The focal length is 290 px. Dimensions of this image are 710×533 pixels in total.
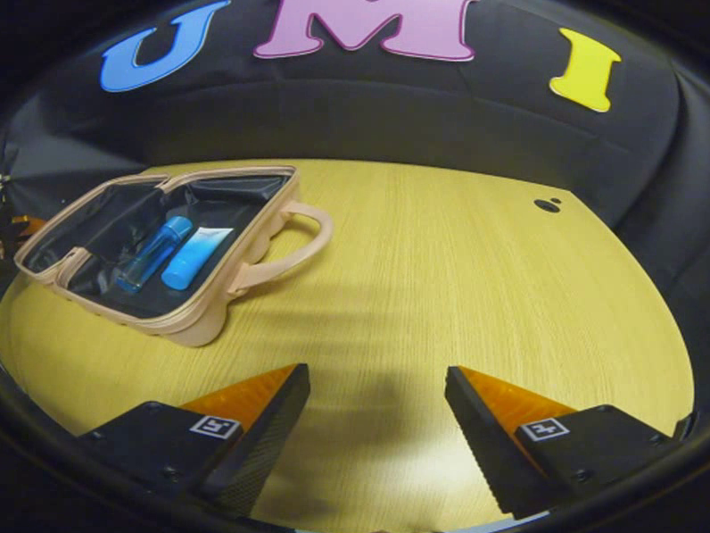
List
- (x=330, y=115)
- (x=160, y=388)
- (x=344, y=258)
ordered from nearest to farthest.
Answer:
1. (x=160, y=388)
2. (x=344, y=258)
3. (x=330, y=115)

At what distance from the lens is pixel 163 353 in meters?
0.22

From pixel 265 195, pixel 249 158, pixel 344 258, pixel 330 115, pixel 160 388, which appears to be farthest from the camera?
pixel 249 158

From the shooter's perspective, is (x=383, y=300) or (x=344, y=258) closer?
(x=383, y=300)

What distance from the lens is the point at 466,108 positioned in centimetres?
41.7

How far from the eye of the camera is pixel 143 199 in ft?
1.03

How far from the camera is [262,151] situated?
56.1cm

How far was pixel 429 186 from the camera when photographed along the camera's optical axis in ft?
1.57

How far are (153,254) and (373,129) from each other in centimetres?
44.5

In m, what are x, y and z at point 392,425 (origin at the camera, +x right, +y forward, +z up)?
(0.026, 0.176, -0.131)

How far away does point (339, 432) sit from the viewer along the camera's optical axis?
0.564ft

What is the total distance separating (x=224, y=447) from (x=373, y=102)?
0.55 m

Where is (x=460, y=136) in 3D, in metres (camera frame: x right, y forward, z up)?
(0.202, 0.473, 0.290)

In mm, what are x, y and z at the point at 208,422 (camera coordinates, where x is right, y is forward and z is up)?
(-51, 73, -59)

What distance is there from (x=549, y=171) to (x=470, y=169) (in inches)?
7.71

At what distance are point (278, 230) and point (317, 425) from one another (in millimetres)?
255

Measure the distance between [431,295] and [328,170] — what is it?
380mm

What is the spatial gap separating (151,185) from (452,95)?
0.55 m

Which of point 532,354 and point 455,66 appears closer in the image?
point 532,354

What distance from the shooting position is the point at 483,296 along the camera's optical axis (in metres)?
0.28

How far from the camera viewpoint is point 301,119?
478 millimetres

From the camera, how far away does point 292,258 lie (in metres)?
0.27

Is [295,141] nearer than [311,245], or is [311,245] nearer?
[311,245]
